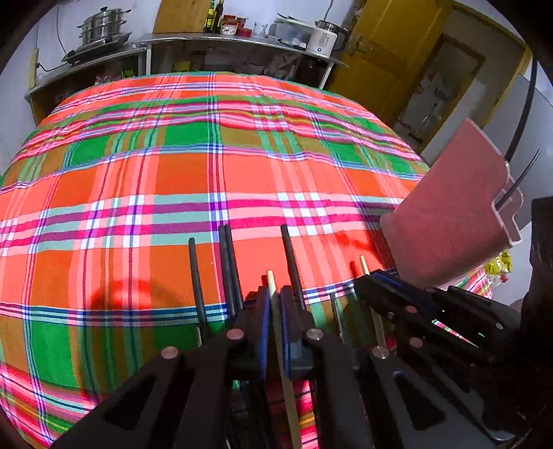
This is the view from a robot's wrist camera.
Estimate how far from the lens the point at (222,115) is. Seen from the camera, the point at (222,115) lies at a depth of 20.9cm.
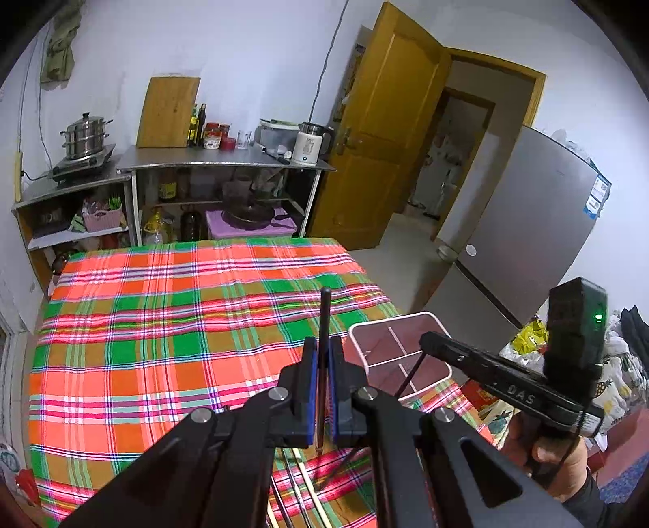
Estimate how far from the lens the point at (332,134) is. Seen from the camera, the point at (332,134) lies at a depth of 122.2cm.
